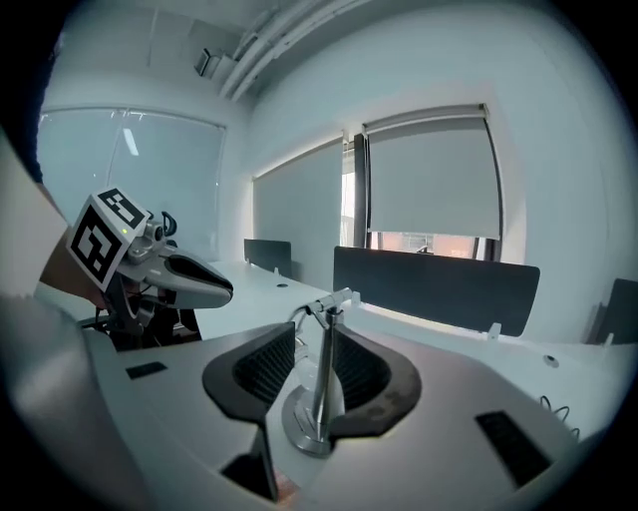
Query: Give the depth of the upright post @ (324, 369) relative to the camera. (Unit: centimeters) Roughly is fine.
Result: It's roughly 15 cm from the lens.
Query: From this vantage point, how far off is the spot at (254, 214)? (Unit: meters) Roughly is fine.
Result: I'd say 1.64 m.
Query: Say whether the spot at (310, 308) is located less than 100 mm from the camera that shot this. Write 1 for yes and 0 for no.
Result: 0
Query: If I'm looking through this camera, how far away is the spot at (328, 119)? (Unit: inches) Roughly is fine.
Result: Depth: 31 in.
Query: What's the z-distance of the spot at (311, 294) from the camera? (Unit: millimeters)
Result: Somewhere near 764 mm.
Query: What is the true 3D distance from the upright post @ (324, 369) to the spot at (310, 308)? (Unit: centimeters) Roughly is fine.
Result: Straight line: 9 cm.
